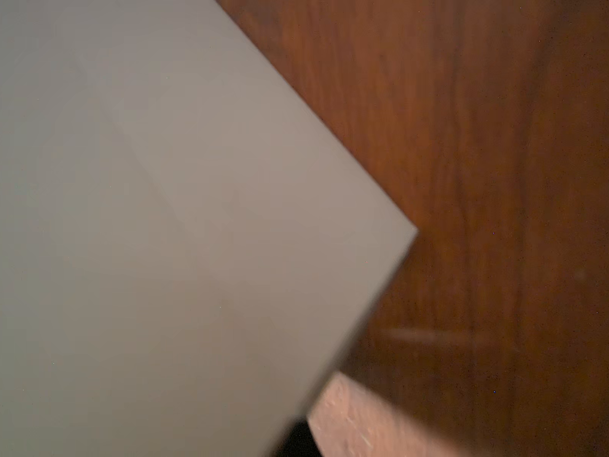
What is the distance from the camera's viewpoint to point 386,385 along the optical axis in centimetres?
8.2

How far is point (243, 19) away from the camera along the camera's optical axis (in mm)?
69

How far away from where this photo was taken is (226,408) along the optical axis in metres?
0.053

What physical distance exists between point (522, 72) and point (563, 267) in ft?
0.106

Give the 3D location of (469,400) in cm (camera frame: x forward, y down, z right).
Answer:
(6.9, 3.9, 4.0)

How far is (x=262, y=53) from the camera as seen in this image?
0.070 meters

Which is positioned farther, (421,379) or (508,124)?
(421,379)

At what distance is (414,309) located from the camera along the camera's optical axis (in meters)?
0.069

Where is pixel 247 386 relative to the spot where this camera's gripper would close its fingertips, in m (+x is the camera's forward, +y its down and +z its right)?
(-0.040, -0.017, 0.000)

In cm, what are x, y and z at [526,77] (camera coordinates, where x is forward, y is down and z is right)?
(4.7, -2.3, 3.6)

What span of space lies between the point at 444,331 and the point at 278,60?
0.250ft

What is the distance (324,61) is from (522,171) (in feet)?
0.148

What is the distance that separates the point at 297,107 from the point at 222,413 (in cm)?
7.2

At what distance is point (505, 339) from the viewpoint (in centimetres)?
6.1

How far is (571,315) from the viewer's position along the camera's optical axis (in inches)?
2.13

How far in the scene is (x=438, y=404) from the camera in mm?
74

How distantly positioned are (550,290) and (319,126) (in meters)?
0.058

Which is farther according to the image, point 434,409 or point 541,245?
point 434,409

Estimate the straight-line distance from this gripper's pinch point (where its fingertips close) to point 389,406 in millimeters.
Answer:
39

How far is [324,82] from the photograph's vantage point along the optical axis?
6.3 centimetres

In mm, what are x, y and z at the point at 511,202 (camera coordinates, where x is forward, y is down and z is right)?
(53, -5, 38)

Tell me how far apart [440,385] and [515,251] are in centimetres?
3.8
